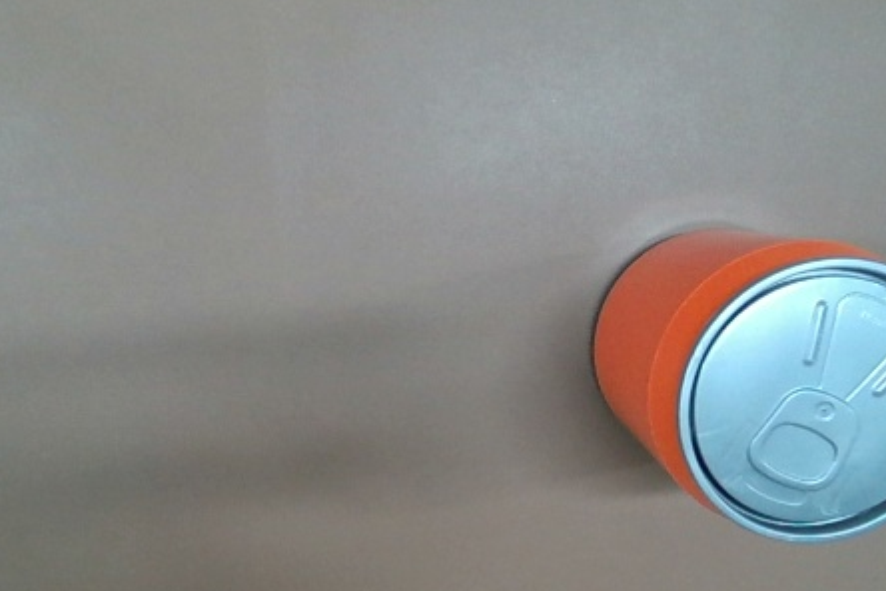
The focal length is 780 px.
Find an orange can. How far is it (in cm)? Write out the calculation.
Location: (789, 372)
Edge pixels: (711, 505), (849, 246)
Span in the image = sqrt((849 - 711)^2 + (505 - 246)^2) = 293 px
Physical span: about 17.5 cm
Distance = focal length * physical span / span in the image = 780 * 17.5 / 293 = 46.6 cm
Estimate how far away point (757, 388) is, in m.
0.463
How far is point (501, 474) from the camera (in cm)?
66.6
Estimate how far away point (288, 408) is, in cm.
65.6
